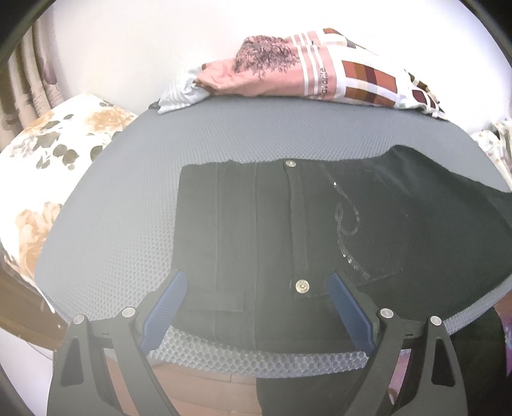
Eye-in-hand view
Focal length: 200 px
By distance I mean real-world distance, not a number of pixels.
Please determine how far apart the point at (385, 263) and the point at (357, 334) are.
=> 9.5 cm
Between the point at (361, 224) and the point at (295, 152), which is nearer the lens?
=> the point at (361, 224)
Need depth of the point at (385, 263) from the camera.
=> 13.7 cm
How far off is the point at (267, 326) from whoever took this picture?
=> 11.2 cm
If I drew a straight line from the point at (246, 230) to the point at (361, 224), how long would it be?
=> 10.0 cm
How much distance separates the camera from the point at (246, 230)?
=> 14.4 cm
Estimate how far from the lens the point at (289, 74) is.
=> 35.4 cm
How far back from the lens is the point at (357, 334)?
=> 6.8 cm
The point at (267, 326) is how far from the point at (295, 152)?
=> 23.0 cm
